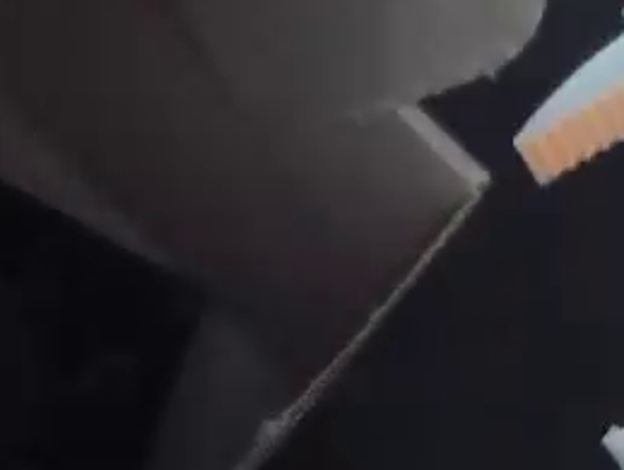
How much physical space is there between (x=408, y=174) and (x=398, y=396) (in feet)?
0.25

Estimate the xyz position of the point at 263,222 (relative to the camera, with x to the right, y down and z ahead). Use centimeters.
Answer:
(-1.3, -0.3, 36.2)

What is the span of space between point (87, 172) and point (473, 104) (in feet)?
0.49

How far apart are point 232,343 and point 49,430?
0.06m

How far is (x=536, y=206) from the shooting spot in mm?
440

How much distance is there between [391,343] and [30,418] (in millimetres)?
111

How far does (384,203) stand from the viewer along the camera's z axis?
0.34m

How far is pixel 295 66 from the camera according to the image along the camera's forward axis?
319 mm

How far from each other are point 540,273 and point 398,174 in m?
0.11

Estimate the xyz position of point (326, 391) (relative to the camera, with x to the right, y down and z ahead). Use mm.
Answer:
(4, 43, 365)

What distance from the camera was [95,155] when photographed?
1.228 ft

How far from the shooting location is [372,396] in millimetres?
371

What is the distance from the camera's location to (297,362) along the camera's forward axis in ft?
1.20

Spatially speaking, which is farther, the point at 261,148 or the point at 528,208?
the point at 528,208

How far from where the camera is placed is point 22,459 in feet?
1.04

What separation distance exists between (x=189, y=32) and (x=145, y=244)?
6.6 centimetres

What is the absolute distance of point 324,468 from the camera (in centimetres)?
35.1

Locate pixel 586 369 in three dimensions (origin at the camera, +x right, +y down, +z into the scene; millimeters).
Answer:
(87, 41, 409)

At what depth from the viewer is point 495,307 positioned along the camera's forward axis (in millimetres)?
407
